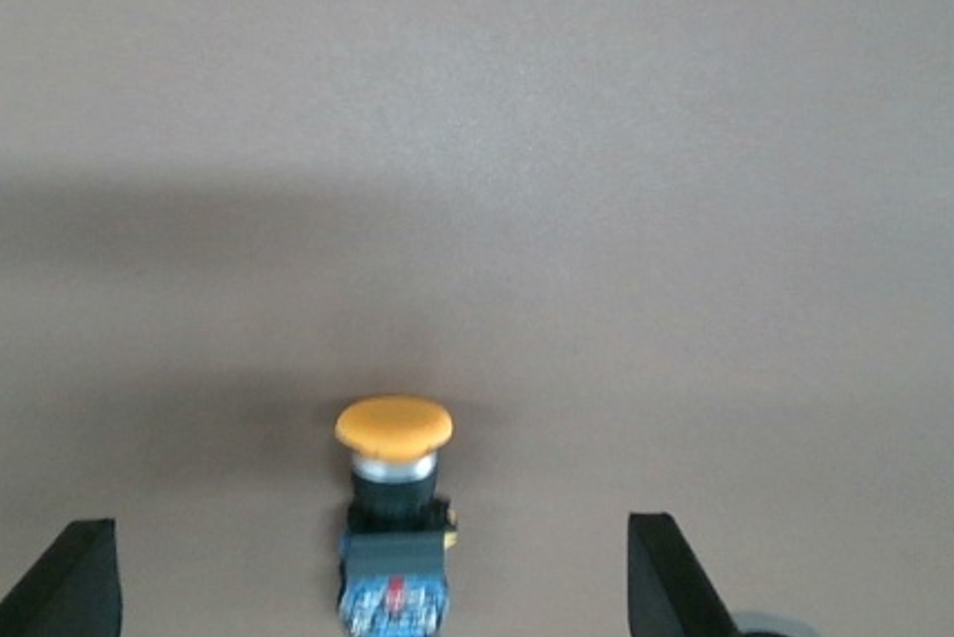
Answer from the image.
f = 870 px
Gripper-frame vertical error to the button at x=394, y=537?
down by 6.5cm
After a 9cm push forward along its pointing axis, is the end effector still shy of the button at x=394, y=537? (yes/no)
yes
